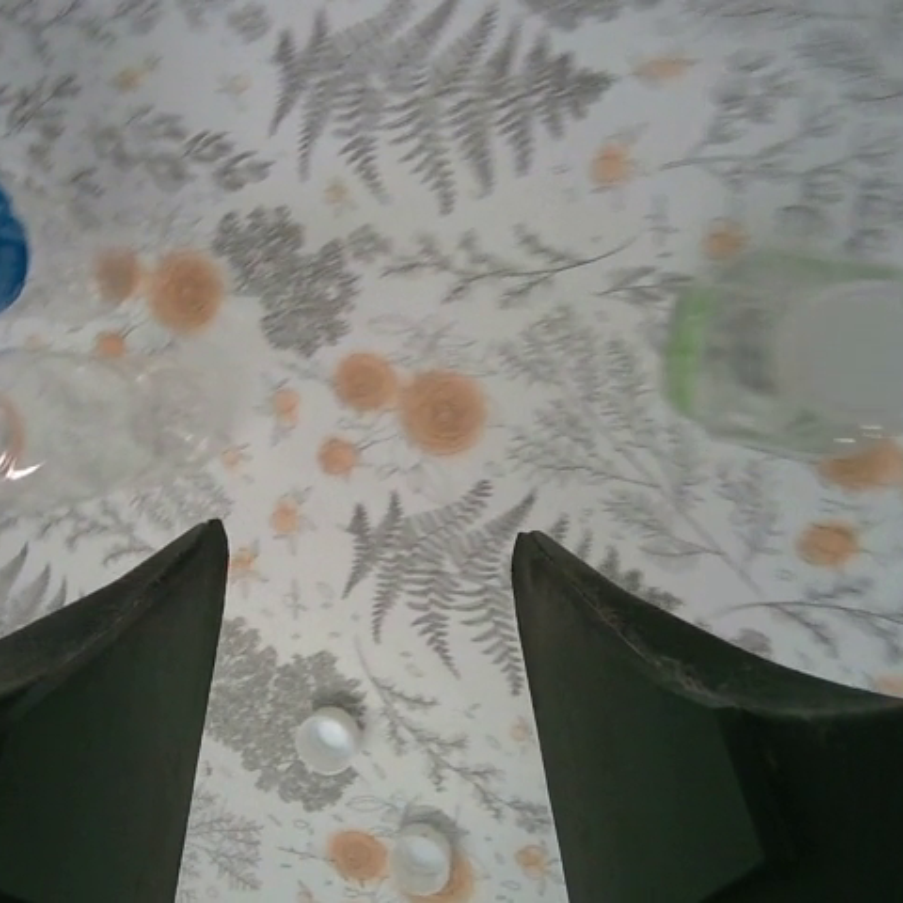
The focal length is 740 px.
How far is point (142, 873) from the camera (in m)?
0.10
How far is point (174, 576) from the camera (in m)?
0.11
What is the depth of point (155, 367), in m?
0.39
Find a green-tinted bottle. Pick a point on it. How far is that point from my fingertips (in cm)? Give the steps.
Where the fingertips would meet: pixel (369, 543), depth ≈ 14.9 cm
Green-tinted bottle: pixel (804, 348), depth ≈ 30.5 cm
Forward = object depth - fingertip depth = 30.5 - 14.9 = 15.6 cm
Right of the fingertips ≈ 17.9 cm
Down from the fingertips ≈ -6.0 cm
Distance = √(forward² + right² + down²) = √(15.6² + 17.9² + (-6.0)²) = 24.5 cm
